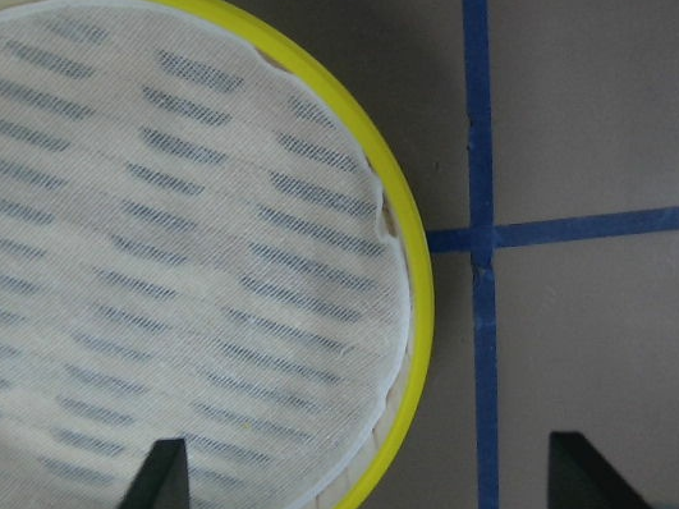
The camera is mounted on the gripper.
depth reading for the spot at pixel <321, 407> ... 9.6 inches
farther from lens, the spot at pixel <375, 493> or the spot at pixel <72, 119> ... the spot at pixel <375, 493>
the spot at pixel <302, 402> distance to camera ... 9.5 inches
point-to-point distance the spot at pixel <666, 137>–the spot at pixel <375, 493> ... 8.0 inches
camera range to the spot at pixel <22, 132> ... 8.2 inches
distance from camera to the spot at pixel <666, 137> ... 9.8 inches
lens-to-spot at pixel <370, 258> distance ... 8.9 inches
